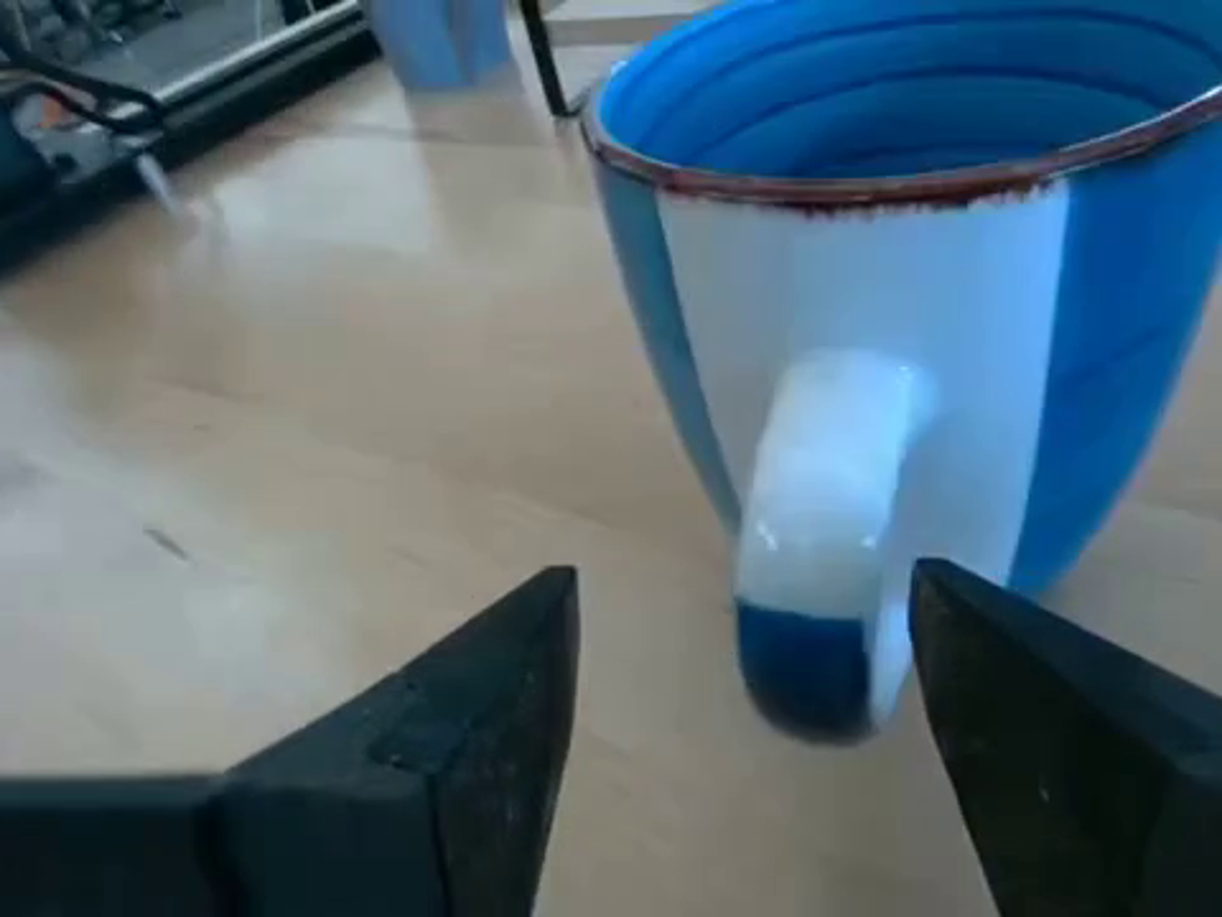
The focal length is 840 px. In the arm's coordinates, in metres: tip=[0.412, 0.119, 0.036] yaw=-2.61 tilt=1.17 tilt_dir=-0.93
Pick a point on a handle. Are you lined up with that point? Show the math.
Handle: pixel (856, 403)
Where the gripper would land, going straight down: (810, 784)
Gap right in the picture ≈ 0.018 m
Gap up in the picture ≈ 0.008 m
Picture right, in the arm's axes = (cos(yaw), sin(yaw)) = (cos(-2.61), sin(-2.61)) = (-0.862, -0.507)
Picture up, in the arm's axes = (-sin(yaw), cos(yaw)) = (0.507, -0.862)
Move = gap right × picture right + gap up × picture up = 0.018 × (-0.862, -0.507) + 0.008 × (0.507, -0.862) = (-0.011, -0.016) m
Target = tip + move = (0.412, 0.119) + (-0.011, -0.016) = (0.401, 0.103) m
Length of the move = √((-0.011)² + (-0.016)²) = 0.019 m
Lined up (within 0.02 m)? 0.019 < 0.02, so yes
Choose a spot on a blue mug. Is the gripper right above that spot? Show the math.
Blue mug: pixel (1055, 115)
Where the gripper would land, going straight down: (810, 784)
Gap right in the picture ≈ 0.062 m
Gap up in the picture ≈ 0.077 m
Picture right, in the arm's axes = (cos(yaw), sin(yaw)) = (cos(-2.61), sin(-2.61)) = (-0.862, -0.507)
Picture up, in the arm's axes = (-sin(yaw), cos(yaw)) = (0.507, -0.862)
Move = gap right × picture right + gap up × picture up = 0.062 × (-0.862, -0.507) + 0.077 × (0.507, -0.862) = (-0.014, -0.098) m
Target = tip + move = (0.412, 0.119) + (-0.014, -0.098) = (0.398, 0.021) m
Length of the move = √((-0.014)² + (-0.098)²) = 0.099 m
Lined up (within 0.02 m)? 0.099 ≥ 0.02, so no
